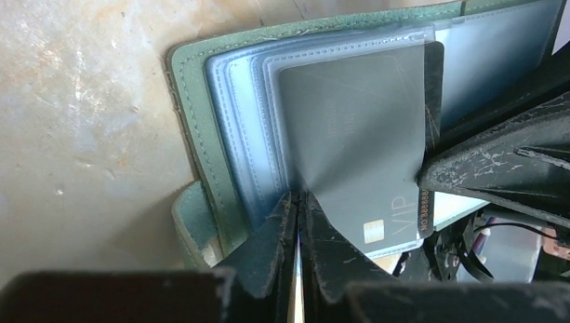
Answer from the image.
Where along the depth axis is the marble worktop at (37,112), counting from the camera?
0.091 m.
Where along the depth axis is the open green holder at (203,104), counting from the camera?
0.120 m.
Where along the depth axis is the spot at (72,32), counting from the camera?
0.094 m.
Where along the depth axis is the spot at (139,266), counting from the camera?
0.118 m.
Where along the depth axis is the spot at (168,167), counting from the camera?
0.120 m.
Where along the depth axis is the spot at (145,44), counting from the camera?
0.108 m.
